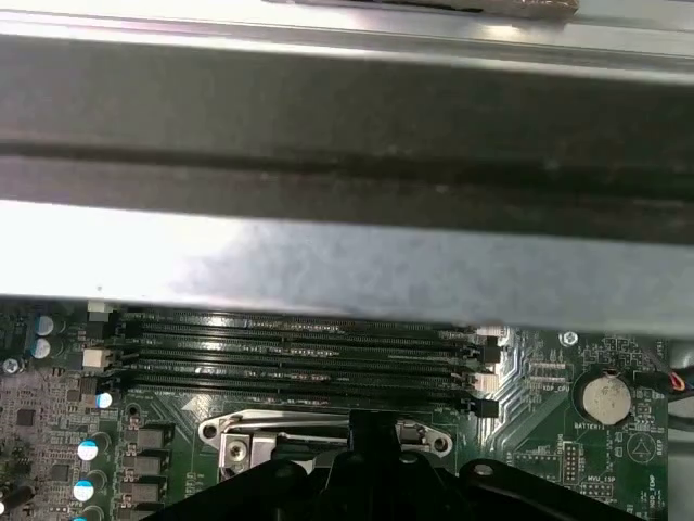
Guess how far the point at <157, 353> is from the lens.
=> 17.4 centimetres
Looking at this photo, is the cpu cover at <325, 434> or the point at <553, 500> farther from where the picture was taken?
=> the cpu cover at <325, 434>
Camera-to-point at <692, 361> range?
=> 19.3 centimetres
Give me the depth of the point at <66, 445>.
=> 17.2 centimetres
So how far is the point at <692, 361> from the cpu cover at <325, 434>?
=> 16.9 centimetres
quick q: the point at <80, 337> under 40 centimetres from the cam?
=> yes
